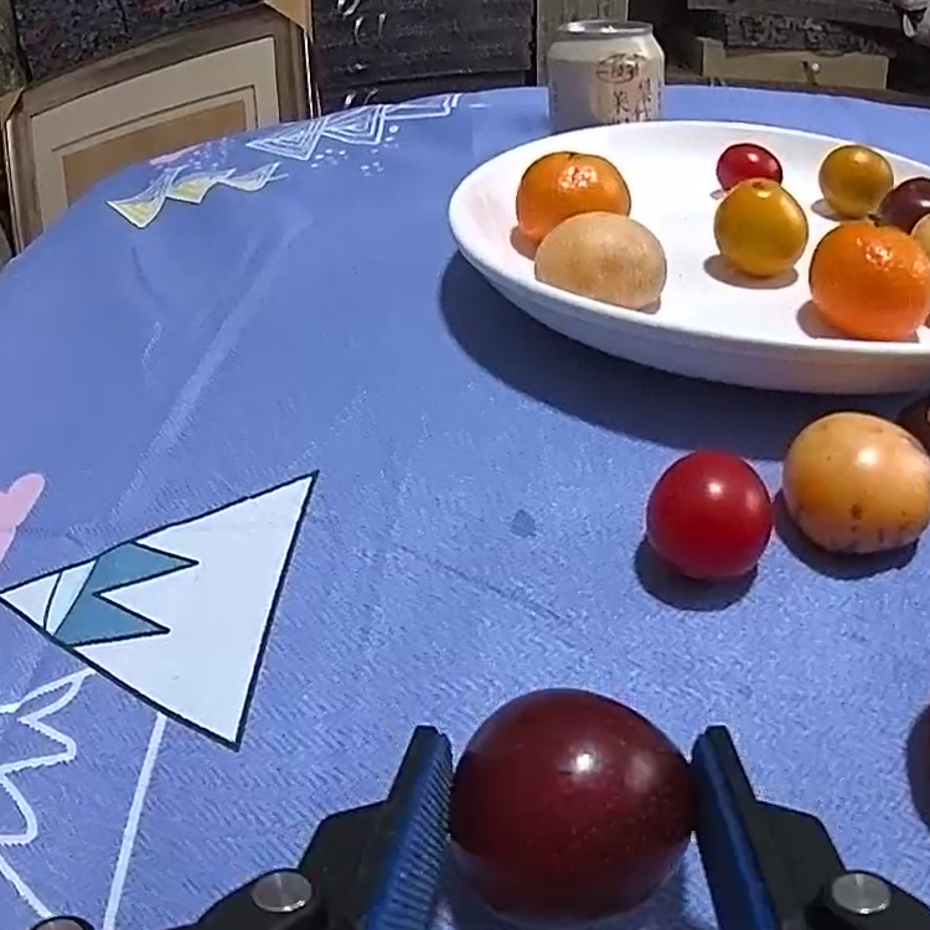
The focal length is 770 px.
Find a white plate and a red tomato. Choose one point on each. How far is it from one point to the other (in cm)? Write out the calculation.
White plate: at (672, 184), depth: about 35.6 cm
Red tomato: at (706, 509), depth: about 17.1 cm
Offset across the image: about 18.3 cm
Depth offset = 35.6 - 17.1 = 18.5 cm
Total distance = sqrt(offset across the image^2 + depth offset^2) = sqrt(18.3^2 + 18.5^2) = 26.0 cm
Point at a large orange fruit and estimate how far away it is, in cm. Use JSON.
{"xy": [562, 184], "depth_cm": 27.4}
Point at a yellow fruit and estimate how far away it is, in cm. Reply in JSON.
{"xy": [761, 222], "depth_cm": 26.2}
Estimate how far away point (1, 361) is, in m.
0.297
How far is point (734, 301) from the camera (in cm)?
26.9
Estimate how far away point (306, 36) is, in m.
0.998
